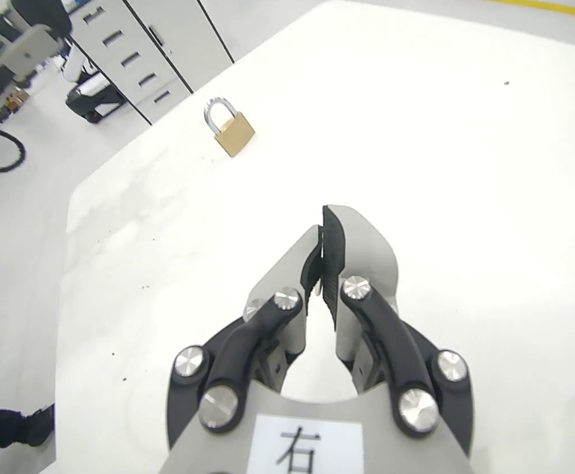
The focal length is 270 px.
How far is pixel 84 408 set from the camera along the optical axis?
242 millimetres

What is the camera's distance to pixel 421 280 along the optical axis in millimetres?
160

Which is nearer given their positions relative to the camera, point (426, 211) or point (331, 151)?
point (426, 211)

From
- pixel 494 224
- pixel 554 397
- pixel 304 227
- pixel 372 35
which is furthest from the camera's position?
pixel 372 35

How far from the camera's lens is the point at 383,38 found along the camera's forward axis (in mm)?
309

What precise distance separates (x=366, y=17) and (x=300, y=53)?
0.105m

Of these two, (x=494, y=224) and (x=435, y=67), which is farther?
(x=435, y=67)

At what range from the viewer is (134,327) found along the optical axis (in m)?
0.258

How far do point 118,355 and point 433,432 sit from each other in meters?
0.275

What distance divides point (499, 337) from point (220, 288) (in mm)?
191

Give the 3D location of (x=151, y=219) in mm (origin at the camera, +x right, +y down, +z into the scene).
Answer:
(-161, -22, 335)

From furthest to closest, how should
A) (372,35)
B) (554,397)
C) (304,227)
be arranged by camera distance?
(372,35)
(304,227)
(554,397)

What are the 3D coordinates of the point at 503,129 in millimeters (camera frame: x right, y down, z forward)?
(160, -80, 181)

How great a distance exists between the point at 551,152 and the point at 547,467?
177mm

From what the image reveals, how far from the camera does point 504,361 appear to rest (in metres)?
0.124

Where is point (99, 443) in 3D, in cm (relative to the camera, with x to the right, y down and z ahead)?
(-14.8, 16.2, 21.6)

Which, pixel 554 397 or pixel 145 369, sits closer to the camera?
pixel 554 397

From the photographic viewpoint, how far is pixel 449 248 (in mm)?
160

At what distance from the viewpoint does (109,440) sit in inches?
8.38

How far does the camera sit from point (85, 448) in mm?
221

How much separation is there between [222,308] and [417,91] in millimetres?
258

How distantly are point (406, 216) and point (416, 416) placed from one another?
5.92 inches

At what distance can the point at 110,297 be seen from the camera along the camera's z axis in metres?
0.300
